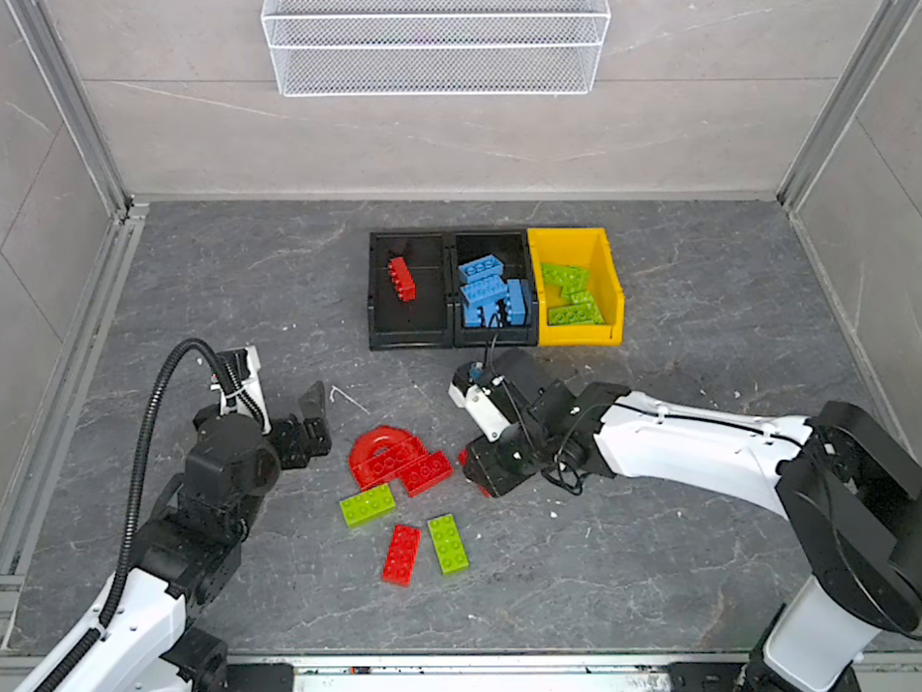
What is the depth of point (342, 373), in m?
1.013
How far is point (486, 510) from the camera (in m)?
0.890
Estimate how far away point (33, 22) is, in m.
0.972
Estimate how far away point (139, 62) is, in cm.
105.9
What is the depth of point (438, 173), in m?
1.235
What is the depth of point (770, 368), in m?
1.021
